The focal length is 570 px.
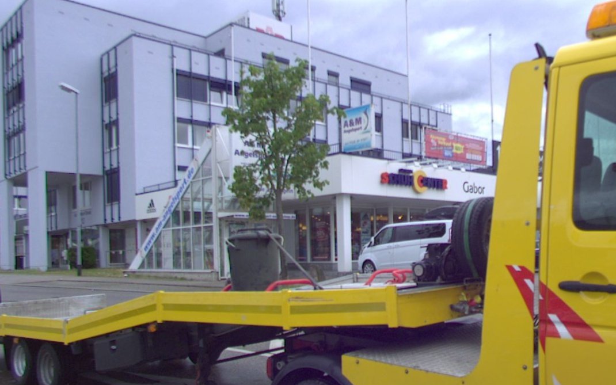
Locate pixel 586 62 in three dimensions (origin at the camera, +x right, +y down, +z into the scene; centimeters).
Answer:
(117, -53, 229)

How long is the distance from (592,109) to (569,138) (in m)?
0.15

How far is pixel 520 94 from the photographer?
250 centimetres

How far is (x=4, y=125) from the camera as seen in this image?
45.2 meters

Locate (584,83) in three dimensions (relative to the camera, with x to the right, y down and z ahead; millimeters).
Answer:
(1159, -445, 2293)

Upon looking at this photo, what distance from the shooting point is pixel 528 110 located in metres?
2.49

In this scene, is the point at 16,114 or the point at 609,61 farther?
the point at 16,114

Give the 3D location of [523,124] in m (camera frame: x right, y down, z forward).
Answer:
(0.97, -0.30, 2.48)

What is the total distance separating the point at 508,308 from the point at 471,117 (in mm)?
1553

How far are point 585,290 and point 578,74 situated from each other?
0.87m

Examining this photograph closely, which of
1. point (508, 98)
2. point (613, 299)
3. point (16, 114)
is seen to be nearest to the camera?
point (613, 299)

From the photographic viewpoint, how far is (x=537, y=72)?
246 centimetres

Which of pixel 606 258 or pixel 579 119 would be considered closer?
pixel 606 258

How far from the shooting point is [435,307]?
3481 millimetres

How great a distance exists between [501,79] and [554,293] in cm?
98

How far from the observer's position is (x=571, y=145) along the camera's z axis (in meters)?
2.27

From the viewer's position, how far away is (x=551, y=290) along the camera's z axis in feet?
7.16

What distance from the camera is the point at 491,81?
262 centimetres

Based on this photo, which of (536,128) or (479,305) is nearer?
(536,128)

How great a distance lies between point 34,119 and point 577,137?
135ft

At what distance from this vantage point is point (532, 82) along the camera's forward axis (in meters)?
2.49

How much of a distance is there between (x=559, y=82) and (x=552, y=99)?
0.25 feet

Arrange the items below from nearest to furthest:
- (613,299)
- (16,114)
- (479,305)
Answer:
(613,299), (479,305), (16,114)
